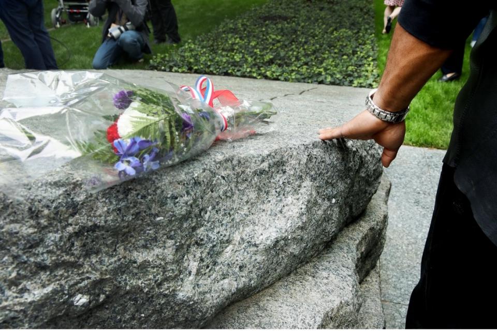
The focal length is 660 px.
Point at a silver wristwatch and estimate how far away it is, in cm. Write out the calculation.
Pixel: (384, 113)
Endpoints: (366, 101), (403, 120)
Span in the image = sqrt((403 - 366)^2 + (120 - 101)^2) = 42 px
Actual span ≈ 6.9 cm
Distance from the camera = focal length * actual span / span in the image = 660 * 6.9 / 42 = 108.4 cm
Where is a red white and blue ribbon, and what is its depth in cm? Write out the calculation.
Pixel: (205, 94)
Endpoints: (195, 82), (227, 128)
Span in the image = sqrt((227 - 195)^2 + (128 - 82)^2) = 56 px
Actual span ≈ 10.6 cm
Distance from the camera = focal length * actual span / span in the image = 660 * 10.6 / 56 = 124.9 cm
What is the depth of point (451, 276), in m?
1.084
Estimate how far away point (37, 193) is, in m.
0.958
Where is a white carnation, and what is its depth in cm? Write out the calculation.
Pixel: (130, 119)
Endpoints: (119, 136), (139, 103)
Span in the image = sqrt((139 - 119)^2 + (136 - 103)^2) = 39 px
Actual span ≈ 6.1 cm
Distance from the camera = focal length * actual span / span in the image = 660 * 6.1 / 39 = 103.2 cm
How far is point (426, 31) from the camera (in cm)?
94.7
